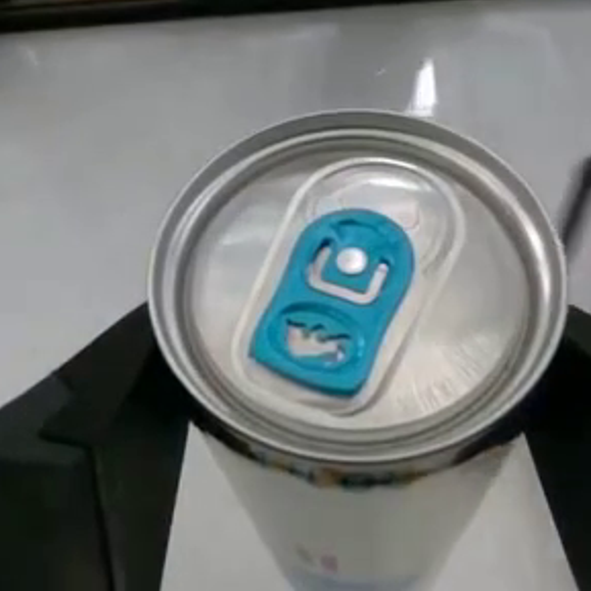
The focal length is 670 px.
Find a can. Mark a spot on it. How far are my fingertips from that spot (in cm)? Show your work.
Where the fingertips would meet: at (347, 335), depth ≈ 10.9 cm
Can: at (358, 273), depth ≈ 8.0 cm
Forward = object depth − fingertip depth = 8.0 − 10.9 = -2.9 cm
Right of the fingertips ≈ -0.1 cm
Down from the fingertips ≈ -1.2 cm
Total distance = √(forward² + right² + down²) = √((-2.9)² + (-0.1)² + (-1.2)²) = 3.1 cm
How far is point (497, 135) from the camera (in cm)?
47.4
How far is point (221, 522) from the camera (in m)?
0.34
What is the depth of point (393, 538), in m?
0.09
